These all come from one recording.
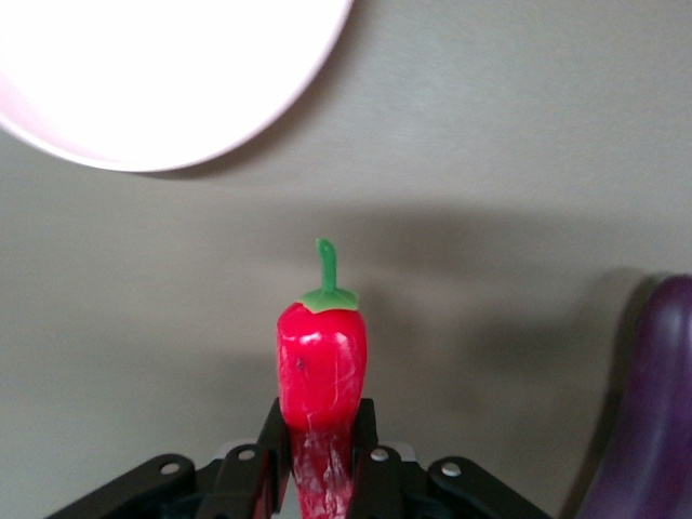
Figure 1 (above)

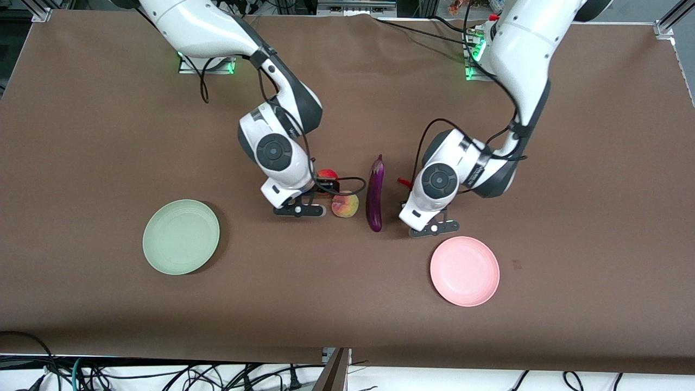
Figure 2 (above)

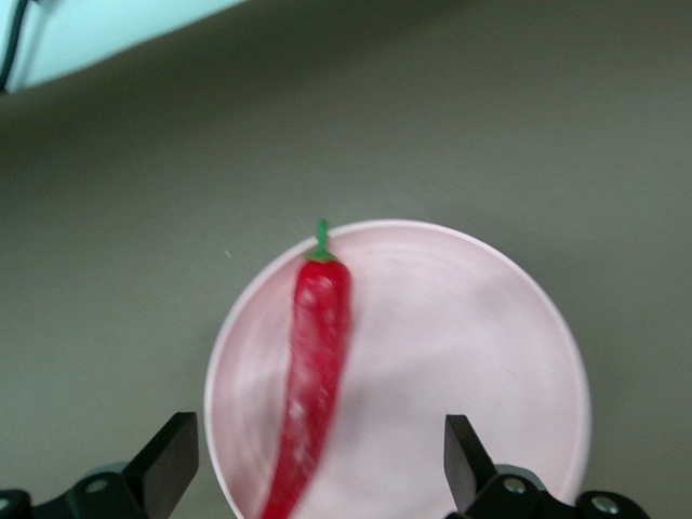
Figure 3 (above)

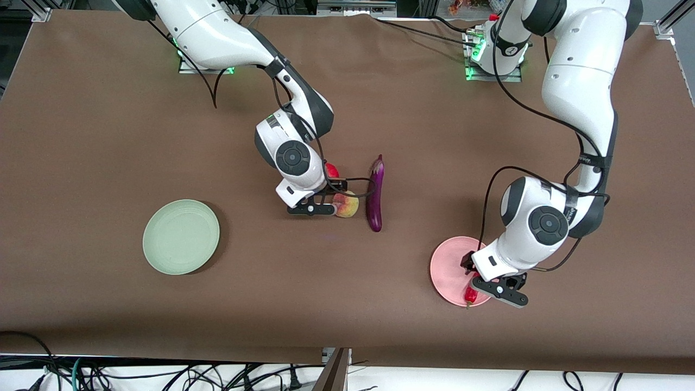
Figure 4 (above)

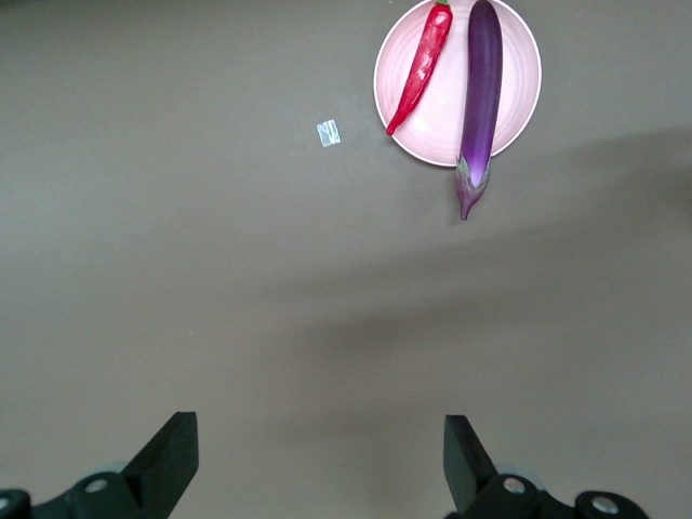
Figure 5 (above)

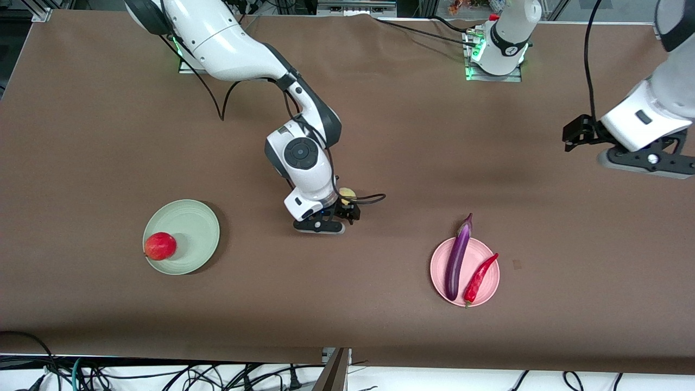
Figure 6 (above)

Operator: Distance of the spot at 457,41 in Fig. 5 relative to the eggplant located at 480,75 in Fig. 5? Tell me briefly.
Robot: Close to 0.067 metres.
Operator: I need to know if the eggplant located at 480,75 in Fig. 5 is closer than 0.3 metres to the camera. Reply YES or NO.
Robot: NO
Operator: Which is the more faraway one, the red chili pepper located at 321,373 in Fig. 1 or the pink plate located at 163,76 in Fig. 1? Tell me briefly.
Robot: My answer is the pink plate.
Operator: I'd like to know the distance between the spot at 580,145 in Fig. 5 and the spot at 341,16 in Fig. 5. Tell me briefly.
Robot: My estimate is 0.339 metres.
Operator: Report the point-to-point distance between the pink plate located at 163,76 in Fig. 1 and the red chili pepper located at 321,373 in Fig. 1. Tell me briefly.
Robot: Close to 0.151 metres.
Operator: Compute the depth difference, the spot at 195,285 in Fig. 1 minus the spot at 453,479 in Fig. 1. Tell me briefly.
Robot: Around 0.108 metres, I think.
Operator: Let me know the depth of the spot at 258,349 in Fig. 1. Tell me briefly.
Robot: Roughly 0.218 metres.
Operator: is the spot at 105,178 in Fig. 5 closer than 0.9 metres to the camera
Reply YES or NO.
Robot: YES
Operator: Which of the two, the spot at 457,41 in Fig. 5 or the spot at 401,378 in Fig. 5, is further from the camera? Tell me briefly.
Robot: The spot at 401,378 in Fig. 5, it's more distant.
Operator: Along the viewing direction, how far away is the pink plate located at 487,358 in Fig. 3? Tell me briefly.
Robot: Approximately 0.237 metres.
